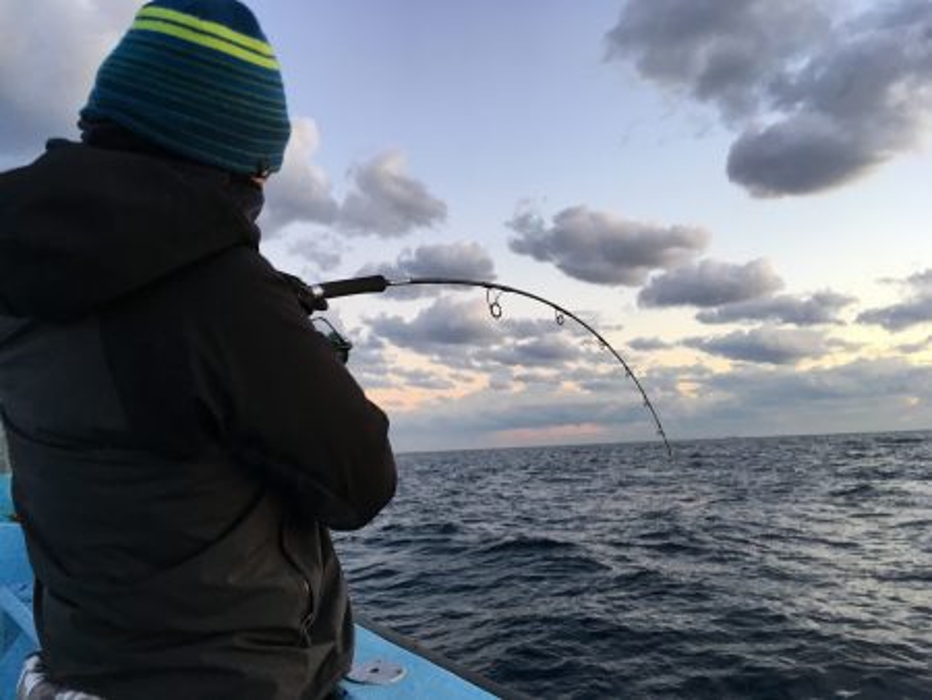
[request] The rod grip vs the fishing reel at column 311, row 309: is the first one farther from the camera? (Y/N)
[reply] Y
[request] Work out how far the jacket sleeve is from the camera's viewpoint. Give it in metres.
[reply] Around 1.21m
[request] Report the depth value at the spot at pixel column 129, row 214. Give it in metres.
[reply] Around 1.16m
[request] Let me know the depth of the spot at pixel column 160, row 253. Give it in metres.
[reply] Around 1.17m
[request] Estimate the camera's range to the spot at pixel column 218, row 247. Give it in metres.
[reply] Around 1.21m
[request] What is the distance between the camera and the spot at pixel column 19, row 210, in metres?
[reply] Around 1.16m
